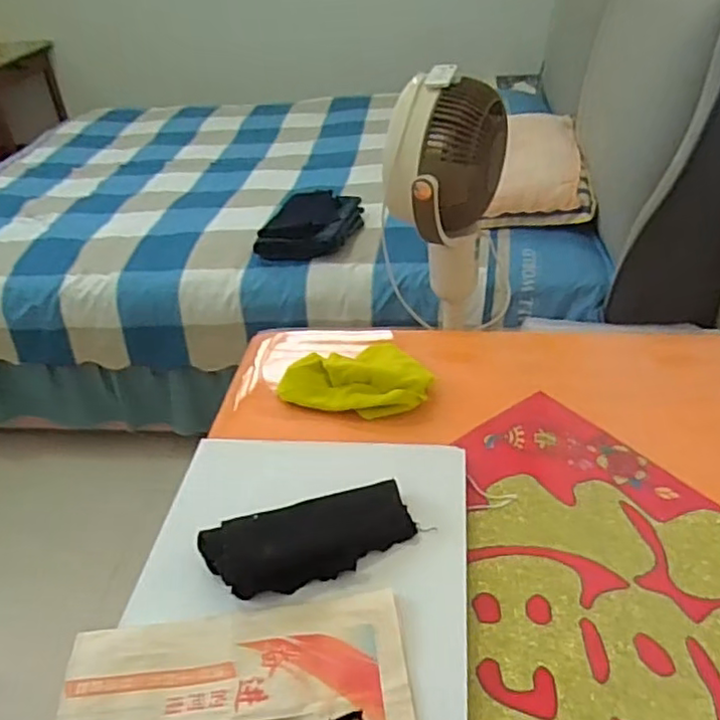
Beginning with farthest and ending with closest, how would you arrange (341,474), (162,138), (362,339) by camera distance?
(162,138)
(362,339)
(341,474)

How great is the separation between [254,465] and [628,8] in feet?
4.944

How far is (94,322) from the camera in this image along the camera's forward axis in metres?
1.663

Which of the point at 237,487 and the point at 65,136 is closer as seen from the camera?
the point at 237,487

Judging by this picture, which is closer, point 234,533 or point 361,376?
point 234,533

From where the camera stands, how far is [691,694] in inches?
19.80

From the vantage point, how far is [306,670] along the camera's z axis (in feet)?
1.712

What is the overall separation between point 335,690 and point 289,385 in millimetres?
388

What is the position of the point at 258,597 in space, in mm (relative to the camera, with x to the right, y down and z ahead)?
(-90, 211, 581)

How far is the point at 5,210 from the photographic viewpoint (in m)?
1.956

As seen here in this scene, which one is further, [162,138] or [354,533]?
[162,138]

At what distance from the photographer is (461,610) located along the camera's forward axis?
557mm

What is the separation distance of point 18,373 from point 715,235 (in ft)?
5.682

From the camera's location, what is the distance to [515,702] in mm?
510

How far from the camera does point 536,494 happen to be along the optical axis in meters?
0.672

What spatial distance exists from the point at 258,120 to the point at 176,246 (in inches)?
40.87

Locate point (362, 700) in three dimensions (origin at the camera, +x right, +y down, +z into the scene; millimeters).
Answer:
(2, 260, 501)

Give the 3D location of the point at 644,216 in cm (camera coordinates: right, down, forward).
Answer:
(57.1, -28.8, 131.5)

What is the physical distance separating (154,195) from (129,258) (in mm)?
385

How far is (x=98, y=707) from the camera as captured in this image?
1.691 feet

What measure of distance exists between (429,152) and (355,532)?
2.176ft

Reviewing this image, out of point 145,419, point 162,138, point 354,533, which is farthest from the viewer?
point 162,138

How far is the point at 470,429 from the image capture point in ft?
2.523
